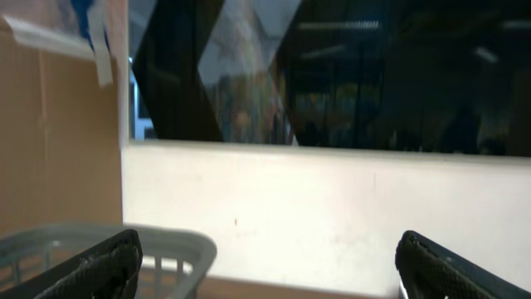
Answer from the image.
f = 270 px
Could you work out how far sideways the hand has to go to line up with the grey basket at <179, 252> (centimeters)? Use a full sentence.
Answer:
To line the gripper up with the grey basket at <179, 252>, it needs to move 12.5 cm left.
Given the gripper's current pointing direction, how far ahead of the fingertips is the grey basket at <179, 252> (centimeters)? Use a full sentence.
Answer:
Along the tool axis, the grey basket at <179, 252> sits beyond the tool tip by 20.8 cm.
